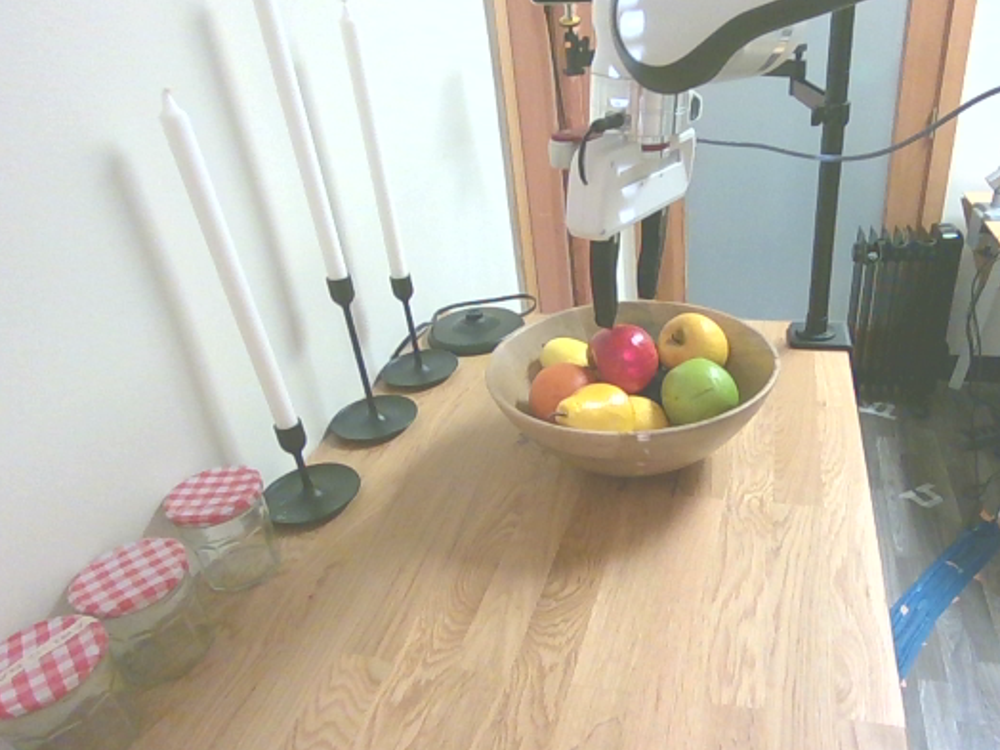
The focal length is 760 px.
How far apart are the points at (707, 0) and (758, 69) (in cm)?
11.5
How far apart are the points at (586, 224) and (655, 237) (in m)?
0.148
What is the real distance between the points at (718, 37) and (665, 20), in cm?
3.7
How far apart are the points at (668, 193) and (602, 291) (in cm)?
12.4
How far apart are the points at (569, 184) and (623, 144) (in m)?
0.057
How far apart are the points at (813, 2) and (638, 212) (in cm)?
25.8
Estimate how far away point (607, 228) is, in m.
0.641
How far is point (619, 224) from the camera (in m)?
0.659
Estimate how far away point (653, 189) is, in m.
0.706
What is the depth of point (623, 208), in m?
0.658
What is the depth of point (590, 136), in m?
0.610
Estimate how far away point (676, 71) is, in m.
0.513
